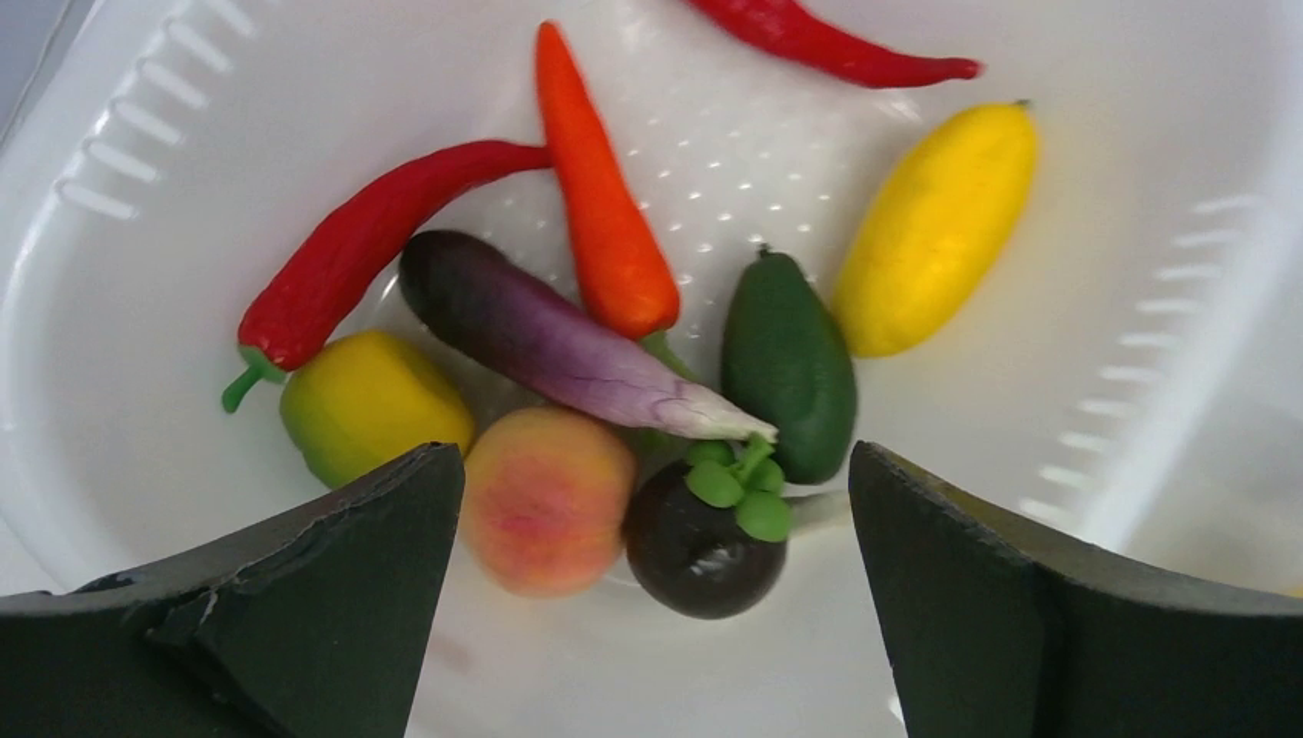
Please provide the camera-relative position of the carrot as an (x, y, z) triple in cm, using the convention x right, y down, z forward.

(-2.1, -7.0, 28.1)

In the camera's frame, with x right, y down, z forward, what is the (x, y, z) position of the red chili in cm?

(-11.1, -6.0, 26.1)

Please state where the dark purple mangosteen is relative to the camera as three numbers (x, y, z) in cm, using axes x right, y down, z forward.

(2.0, 5.6, 25.4)

